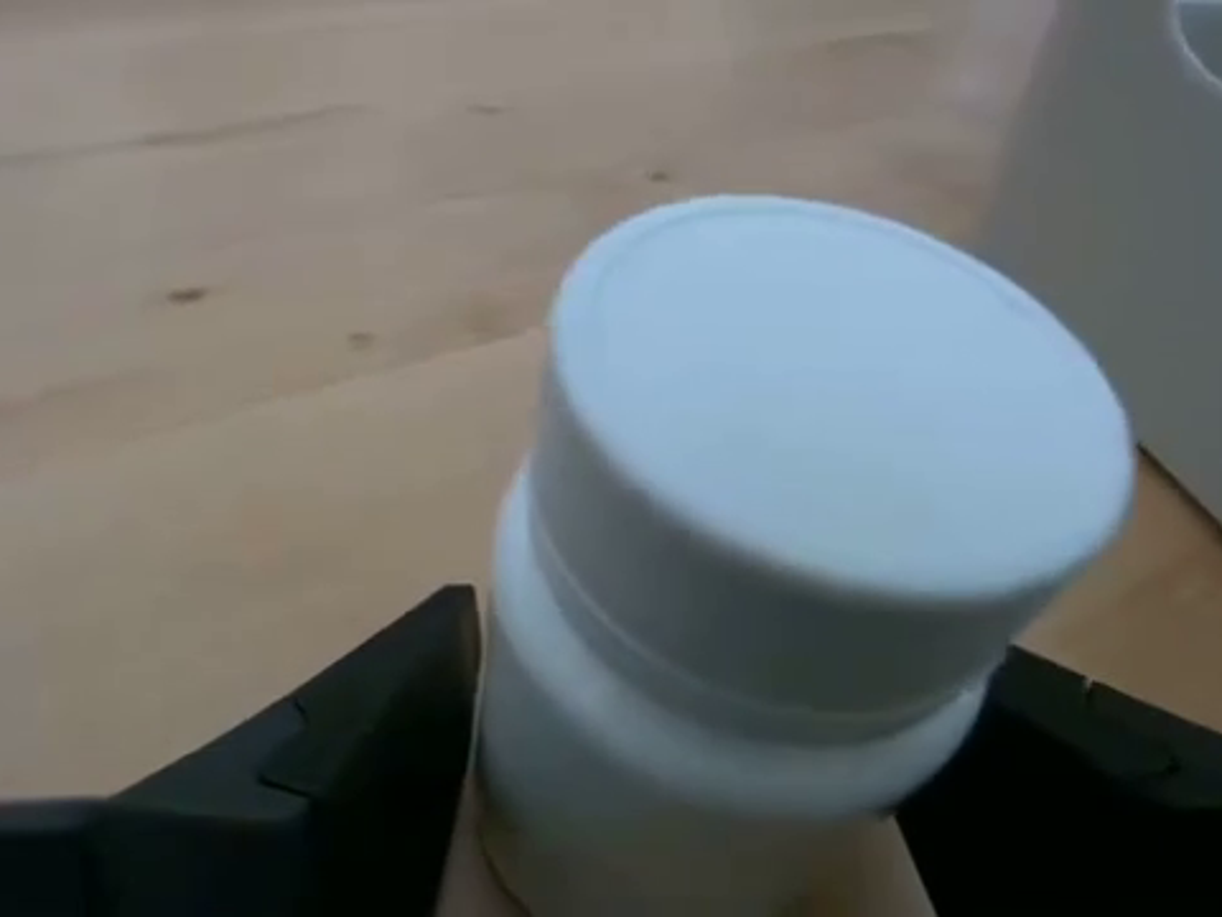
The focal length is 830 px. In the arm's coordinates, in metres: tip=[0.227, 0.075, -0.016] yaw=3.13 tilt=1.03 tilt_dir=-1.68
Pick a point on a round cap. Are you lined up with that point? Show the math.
Round cap: at (836, 421)
Spot straight below the gripper: (650, 611)
Gap right in the picture: about -0.001 m
Gap up in the picture: about -0.016 m (measured parallel to the ground, though from here the point appears above the landing spot)
Picture right, in the arm's axes = (cos(yaw), sin(yaw)) = (cos(3.13), sin(3.13)) = (-1.000, 0.012)
Picture up, in the arm's axes = (-sin(yaw), cos(yaw)) = (-0.012, -1.000)
Move = gap right * picture right + gap up * picture up = -0.001 * (-1.000, 0.012) + (-0.016) * (-0.012, -1.000) = (0.001, 0.016) m
Target = tip + move = (0.227, 0.075) + (0.001, 0.016) = (0.228, 0.091) m
Distance to move = sqrt(0.001^2 + 0.016^2) = 0.016 m
Lined up (within 0.02 m)? 0.016 < 0.02, so yes
